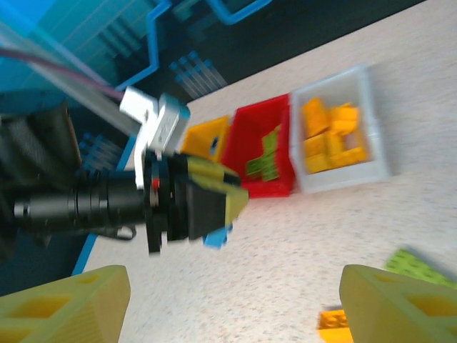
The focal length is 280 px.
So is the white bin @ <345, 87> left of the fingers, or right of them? right
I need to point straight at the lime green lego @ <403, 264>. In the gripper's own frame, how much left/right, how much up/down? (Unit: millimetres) right by 199 mm; down by 162 mm
